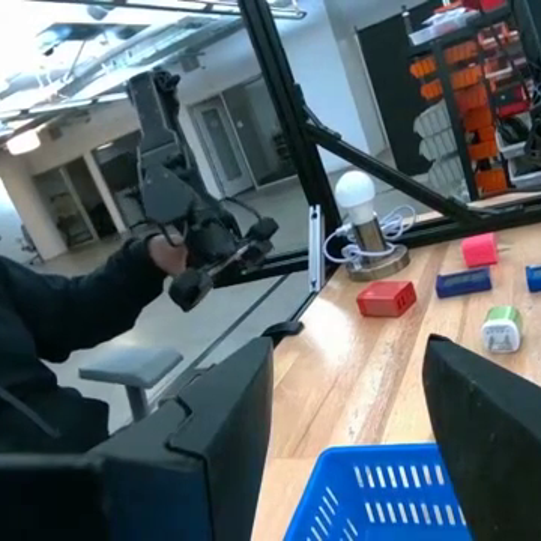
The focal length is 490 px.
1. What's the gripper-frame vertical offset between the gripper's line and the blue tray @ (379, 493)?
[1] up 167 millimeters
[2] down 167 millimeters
2
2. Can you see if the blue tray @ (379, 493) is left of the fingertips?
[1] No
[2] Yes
1
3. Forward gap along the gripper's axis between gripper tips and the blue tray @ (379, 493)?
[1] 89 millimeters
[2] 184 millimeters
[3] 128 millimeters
3
